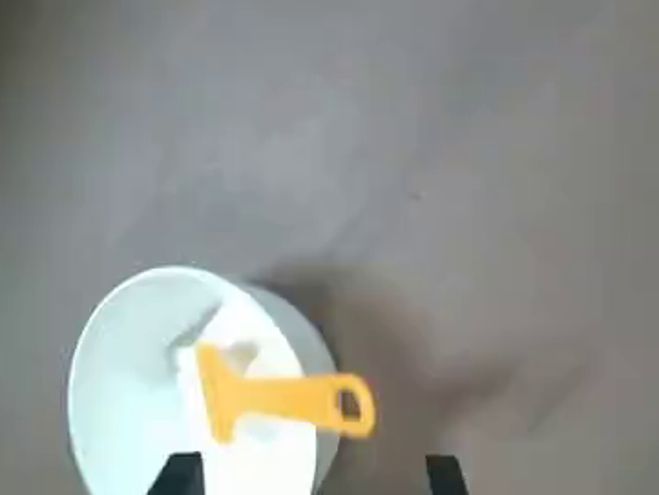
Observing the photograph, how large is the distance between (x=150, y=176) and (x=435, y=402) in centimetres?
16.7

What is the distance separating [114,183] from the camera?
344mm

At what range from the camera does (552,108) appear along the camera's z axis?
9.70 inches

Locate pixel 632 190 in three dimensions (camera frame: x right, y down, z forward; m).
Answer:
(0.103, -0.019, 0.235)

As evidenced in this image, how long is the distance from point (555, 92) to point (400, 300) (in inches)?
3.81

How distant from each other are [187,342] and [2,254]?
139mm

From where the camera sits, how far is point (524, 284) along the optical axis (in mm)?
254

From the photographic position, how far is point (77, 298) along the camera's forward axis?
359 mm

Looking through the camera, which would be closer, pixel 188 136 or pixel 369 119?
pixel 369 119

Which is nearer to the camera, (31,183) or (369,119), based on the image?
(369,119)

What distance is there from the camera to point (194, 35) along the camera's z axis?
0.318 m

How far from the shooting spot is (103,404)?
1.002ft

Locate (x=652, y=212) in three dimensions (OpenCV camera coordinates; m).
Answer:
(0.108, -0.012, 0.233)

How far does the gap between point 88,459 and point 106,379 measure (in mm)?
34

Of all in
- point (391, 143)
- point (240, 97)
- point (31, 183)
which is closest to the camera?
point (391, 143)

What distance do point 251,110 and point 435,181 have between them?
0.295 ft

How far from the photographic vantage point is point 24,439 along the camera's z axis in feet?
1.251

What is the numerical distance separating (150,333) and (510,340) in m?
0.150

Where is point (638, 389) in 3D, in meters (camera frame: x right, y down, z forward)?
(0.105, 0.049, 0.237)

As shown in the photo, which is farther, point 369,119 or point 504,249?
point 369,119

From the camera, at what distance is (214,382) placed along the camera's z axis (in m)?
0.292

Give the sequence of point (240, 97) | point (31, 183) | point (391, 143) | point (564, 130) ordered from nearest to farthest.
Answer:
point (564, 130) → point (391, 143) → point (240, 97) → point (31, 183)

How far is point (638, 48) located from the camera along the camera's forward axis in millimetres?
232
